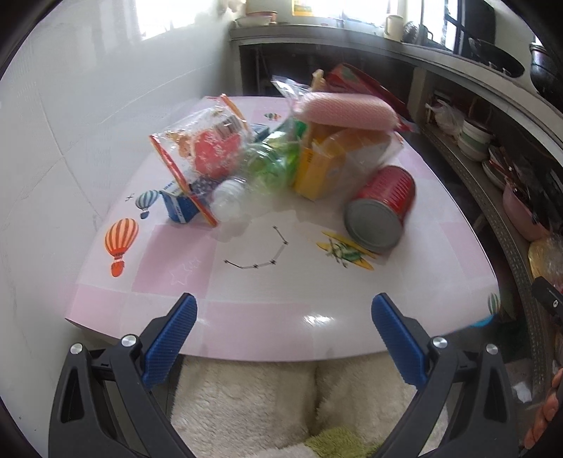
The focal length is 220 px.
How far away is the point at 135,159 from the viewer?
0.384 m

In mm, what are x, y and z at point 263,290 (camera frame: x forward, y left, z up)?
(199, 16, -50)

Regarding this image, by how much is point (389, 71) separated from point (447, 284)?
1.553 metres

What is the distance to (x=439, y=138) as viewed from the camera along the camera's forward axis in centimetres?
73.6

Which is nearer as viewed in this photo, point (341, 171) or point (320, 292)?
point (320, 292)

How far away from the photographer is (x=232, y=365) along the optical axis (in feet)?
0.541

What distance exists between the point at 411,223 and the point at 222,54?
3.661 ft

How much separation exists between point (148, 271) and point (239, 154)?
18.4 cm

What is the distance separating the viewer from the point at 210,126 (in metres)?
0.235

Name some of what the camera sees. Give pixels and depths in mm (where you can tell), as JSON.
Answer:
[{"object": "yellow carton", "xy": [330, 165], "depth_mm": 220}, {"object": "red can", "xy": [382, 207], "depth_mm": 182}, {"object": "clear green-tinted bottle", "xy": [256, 172]}, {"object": "white tiled wall", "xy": [52, 141]}, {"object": "pink foam roll", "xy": [346, 110], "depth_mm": 176}, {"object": "small blue box", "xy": [179, 207], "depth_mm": 233}]

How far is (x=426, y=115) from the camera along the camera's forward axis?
0.810 m

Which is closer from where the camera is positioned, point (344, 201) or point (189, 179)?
point (189, 179)

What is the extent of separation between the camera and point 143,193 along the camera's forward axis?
296mm

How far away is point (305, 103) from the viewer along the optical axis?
0.597 ft

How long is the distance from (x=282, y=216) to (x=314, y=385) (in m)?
0.198

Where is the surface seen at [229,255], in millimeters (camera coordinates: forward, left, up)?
(225, 55, -20)

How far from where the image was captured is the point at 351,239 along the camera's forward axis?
237 millimetres

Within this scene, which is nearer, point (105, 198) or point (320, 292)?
point (320, 292)
